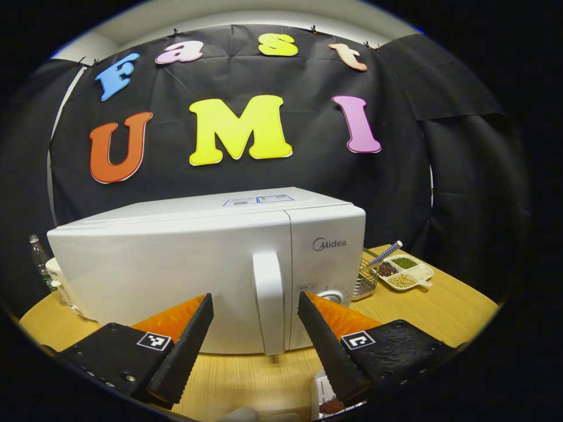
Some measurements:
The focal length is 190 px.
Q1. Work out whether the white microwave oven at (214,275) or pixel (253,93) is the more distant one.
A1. Pixel (253,93).

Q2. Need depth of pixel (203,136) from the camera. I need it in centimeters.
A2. 54.8 centimeters.

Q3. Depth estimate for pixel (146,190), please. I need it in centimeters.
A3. 51.6 centimeters.

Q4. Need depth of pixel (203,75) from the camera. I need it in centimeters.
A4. 50.1 centimeters.

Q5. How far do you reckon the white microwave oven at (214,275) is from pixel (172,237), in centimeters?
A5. 5.1 centimeters.

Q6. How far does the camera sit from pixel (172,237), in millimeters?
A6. 132 millimeters.

